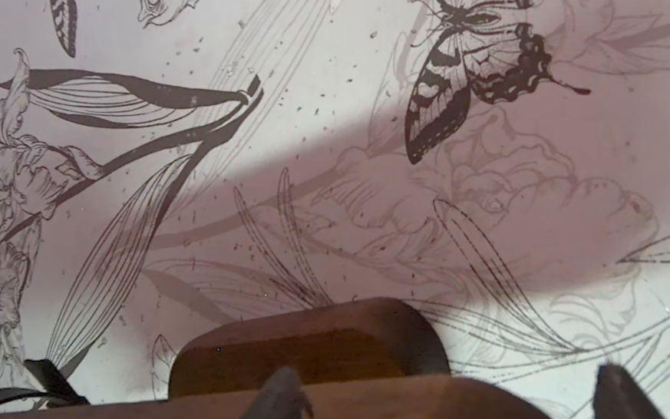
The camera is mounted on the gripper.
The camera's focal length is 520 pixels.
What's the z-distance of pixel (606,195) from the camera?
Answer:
142 millimetres
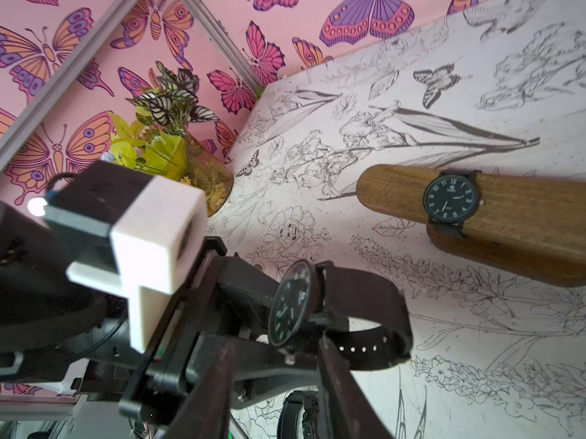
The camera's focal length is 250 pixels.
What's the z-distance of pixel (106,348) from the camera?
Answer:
147 millimetres
